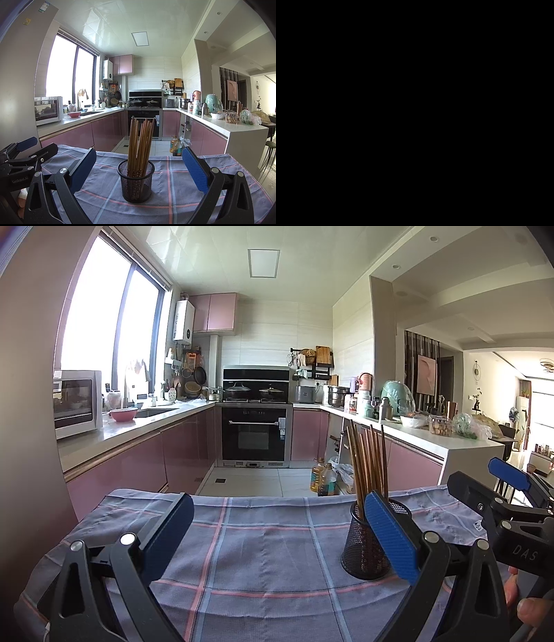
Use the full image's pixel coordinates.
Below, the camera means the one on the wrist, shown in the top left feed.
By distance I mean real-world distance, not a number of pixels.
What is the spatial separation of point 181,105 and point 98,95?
191.7cm

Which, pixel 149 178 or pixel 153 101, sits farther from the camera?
pixel 153 101

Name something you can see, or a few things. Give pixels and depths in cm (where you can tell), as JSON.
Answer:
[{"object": "plaid cloth", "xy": [172, 189], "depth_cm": 24.9}, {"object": "black mesh holder", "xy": [136, 180]}]

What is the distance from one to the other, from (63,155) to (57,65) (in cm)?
156.5

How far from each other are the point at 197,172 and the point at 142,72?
315.3 cm

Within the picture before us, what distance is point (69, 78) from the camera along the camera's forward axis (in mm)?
1493

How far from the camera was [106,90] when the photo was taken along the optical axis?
2562 millimetres

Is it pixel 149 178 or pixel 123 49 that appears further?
pixel 123 49

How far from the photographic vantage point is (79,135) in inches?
38.01

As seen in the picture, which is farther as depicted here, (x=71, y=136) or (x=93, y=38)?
(x=93, y=38)

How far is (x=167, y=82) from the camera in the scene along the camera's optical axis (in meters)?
2.769

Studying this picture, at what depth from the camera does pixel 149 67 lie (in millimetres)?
2829

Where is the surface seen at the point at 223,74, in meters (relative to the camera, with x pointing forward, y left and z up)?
(2.488, -2.888, 1.516)

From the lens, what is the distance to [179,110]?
202.0 cm

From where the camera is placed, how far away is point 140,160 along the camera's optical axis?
263mm

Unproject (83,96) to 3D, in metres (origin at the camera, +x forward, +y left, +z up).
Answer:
(1.497, 0.869, 0.366)

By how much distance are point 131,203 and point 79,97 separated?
1.721 meters

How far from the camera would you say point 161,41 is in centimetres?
181.0
